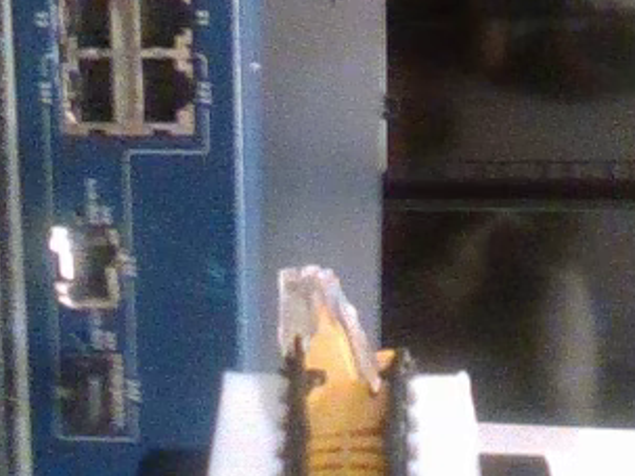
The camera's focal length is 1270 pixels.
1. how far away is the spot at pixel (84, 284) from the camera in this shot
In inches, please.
9.9 inches
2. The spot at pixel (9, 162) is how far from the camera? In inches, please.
9.7 inches
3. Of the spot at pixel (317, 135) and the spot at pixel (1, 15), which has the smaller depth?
The spot at pixel (1, 15)
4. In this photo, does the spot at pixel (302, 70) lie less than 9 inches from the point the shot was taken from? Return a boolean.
False
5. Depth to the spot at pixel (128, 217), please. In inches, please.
9.8 inches
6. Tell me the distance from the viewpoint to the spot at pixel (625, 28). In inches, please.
44.4 inches
